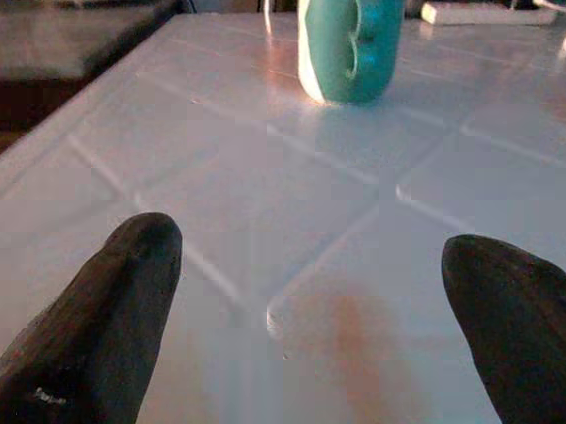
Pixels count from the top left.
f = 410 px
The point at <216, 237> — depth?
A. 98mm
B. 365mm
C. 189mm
C
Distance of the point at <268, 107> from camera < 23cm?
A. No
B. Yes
A
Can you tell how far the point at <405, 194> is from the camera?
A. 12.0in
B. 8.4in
B
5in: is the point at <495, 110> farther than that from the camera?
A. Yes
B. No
A
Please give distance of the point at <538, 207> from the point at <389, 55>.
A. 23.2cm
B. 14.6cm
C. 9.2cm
B
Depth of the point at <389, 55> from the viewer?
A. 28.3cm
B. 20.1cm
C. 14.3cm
A
